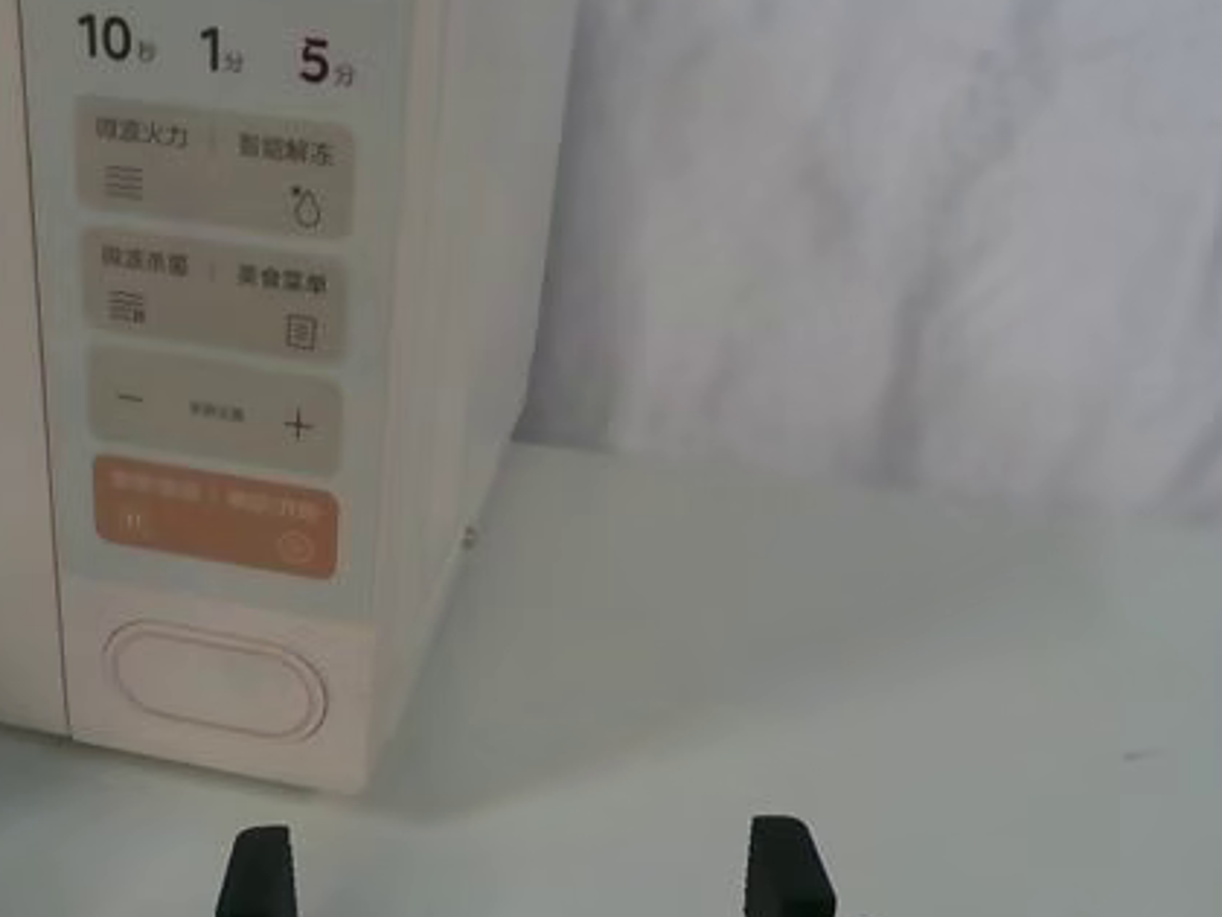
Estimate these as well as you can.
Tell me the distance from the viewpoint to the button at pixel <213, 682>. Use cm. Somewhere near 28.1 cm.
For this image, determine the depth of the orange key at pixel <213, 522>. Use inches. Its depth is about 10.3 in.
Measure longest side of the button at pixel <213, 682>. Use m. around 0.056 m
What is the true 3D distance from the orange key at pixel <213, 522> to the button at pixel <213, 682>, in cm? The distance is about 4.5 cm.
